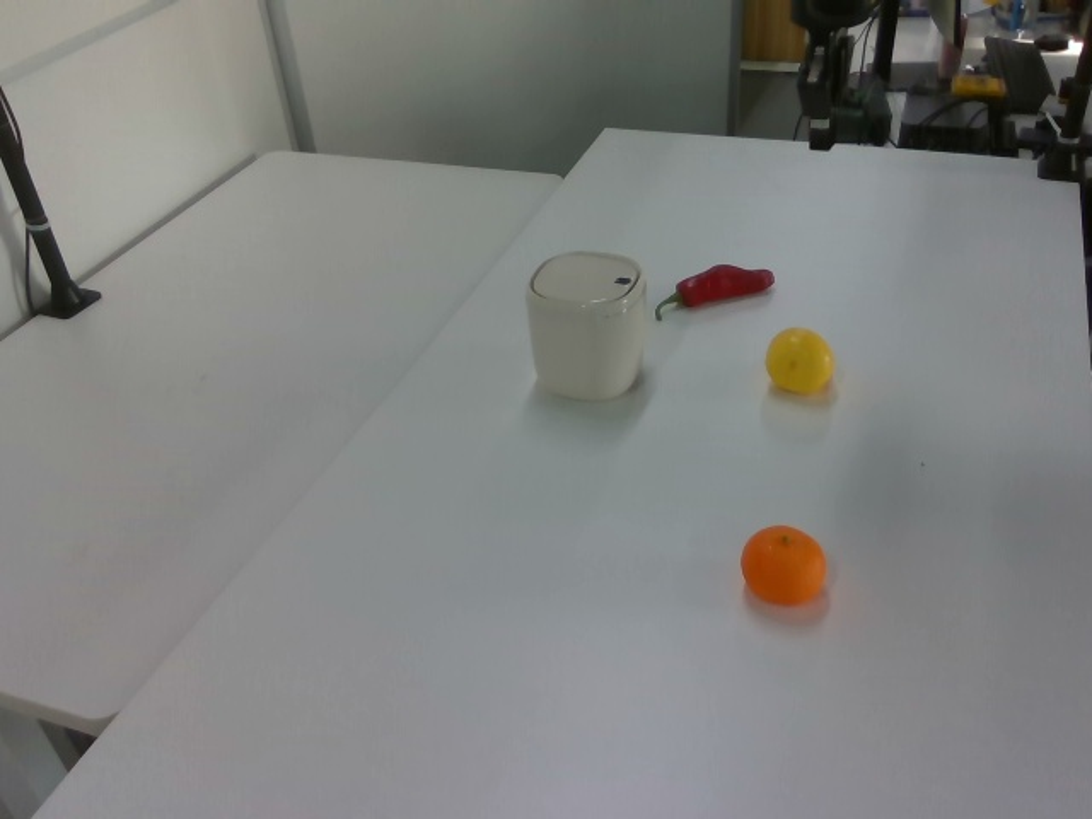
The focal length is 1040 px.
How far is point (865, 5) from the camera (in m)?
0.946
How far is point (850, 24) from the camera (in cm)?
94.7
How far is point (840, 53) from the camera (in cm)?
97.5
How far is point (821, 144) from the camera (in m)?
1.039
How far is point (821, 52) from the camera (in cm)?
96.3
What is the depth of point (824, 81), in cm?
95.6
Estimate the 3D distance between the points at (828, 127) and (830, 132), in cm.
0.6
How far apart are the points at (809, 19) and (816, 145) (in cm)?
13.4
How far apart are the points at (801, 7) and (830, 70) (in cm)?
6.5
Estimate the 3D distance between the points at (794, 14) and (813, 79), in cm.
6.5
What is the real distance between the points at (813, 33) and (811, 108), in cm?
7.3
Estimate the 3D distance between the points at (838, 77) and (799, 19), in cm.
6.9
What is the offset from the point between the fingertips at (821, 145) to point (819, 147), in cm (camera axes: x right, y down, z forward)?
-0.4, 0.4, -0.7
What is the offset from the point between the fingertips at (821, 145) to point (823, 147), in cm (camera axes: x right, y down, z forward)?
-0.1, 0.4, -0.9
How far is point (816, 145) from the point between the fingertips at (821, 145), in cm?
1.6
